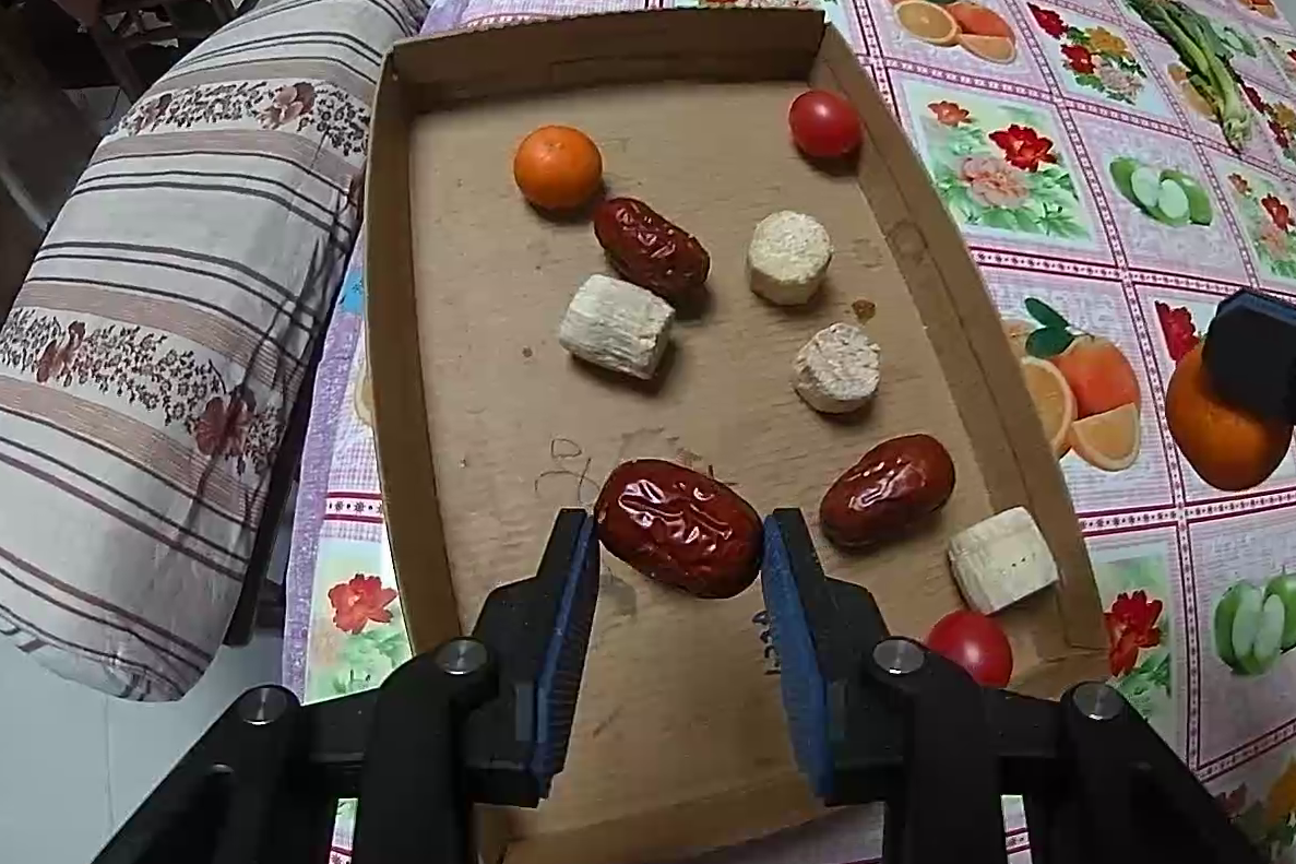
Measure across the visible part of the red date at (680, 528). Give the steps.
Real span ≈ 2.2 cm
Edges: (660, 584), (702, 471)
Apparent span = √((702 - 660)² + (584 - 471)²) = 121 px
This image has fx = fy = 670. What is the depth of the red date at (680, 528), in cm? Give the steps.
Distance from the camera = focal length × real span / apparent span = 670 × 2.2 / 121 = 12.2 cm
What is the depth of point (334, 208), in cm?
52.4
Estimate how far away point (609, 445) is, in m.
0.22
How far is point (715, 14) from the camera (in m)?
0.28
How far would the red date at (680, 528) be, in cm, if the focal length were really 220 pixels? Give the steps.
Distance from the camera = focal length × real span / apparent span = 220 × 2.2 / 121 = 4.0 cm
